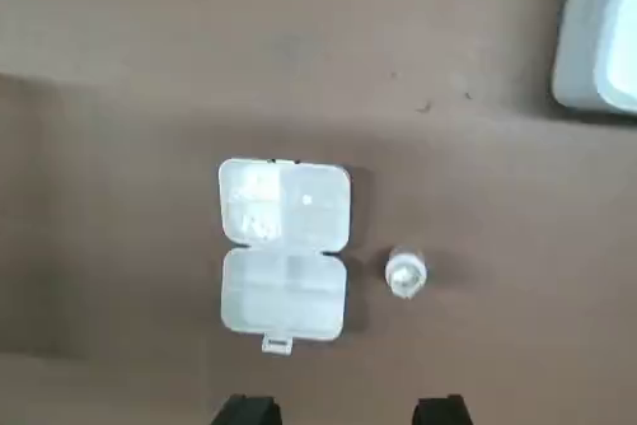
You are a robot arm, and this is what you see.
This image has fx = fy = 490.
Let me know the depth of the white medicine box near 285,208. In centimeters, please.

41.5 cm.

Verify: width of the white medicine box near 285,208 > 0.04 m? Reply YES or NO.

YES.

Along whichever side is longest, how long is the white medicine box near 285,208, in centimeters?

16.5 cm.

